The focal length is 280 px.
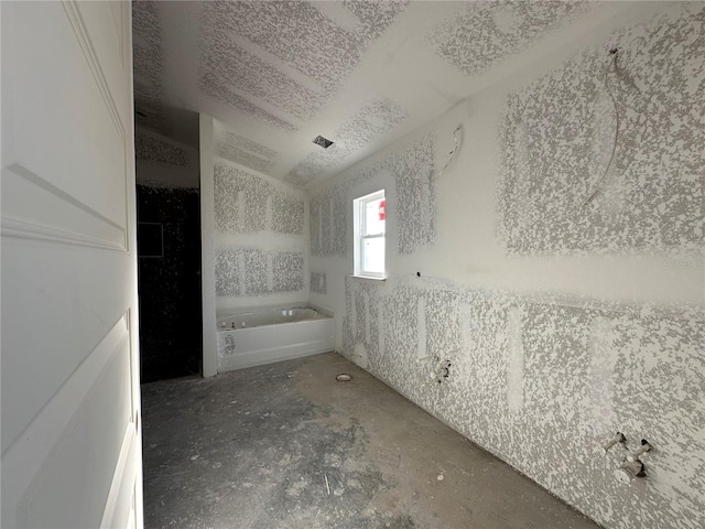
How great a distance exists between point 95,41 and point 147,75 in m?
2.40

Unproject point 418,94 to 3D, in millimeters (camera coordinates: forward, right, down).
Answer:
(1847, 438, -1137)

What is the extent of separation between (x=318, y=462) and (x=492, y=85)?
8.26 ft

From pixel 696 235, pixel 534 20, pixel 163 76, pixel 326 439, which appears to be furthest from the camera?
pixel 163 76

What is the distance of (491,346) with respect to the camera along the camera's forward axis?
1.72m

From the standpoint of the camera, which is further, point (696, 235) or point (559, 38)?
point (559, 38)

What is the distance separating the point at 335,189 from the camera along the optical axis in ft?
11.5

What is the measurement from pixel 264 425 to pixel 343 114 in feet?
8.02

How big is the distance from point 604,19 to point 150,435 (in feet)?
11.4

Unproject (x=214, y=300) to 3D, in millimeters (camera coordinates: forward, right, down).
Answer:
(2904, -1453, 376)

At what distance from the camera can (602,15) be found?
3.91 ft

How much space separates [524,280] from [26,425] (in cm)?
180

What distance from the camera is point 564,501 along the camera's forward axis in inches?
55.0

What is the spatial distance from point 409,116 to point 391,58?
0.55 metres

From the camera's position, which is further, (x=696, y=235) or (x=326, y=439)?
(x=326, y=439)

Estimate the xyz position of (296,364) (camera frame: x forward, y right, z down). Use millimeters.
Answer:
(3236, -652, 1168)

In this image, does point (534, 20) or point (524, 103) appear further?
point (524, 103)

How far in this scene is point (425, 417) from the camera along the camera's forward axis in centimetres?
217

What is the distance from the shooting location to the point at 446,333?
6.66 feet

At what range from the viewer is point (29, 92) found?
0.30 meters

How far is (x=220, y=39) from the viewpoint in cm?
174

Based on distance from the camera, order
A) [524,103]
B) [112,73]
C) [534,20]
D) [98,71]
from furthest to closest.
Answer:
[524,103] > [534,20] > [112,73] > [98,71]

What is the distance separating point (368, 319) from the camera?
9.73 feet
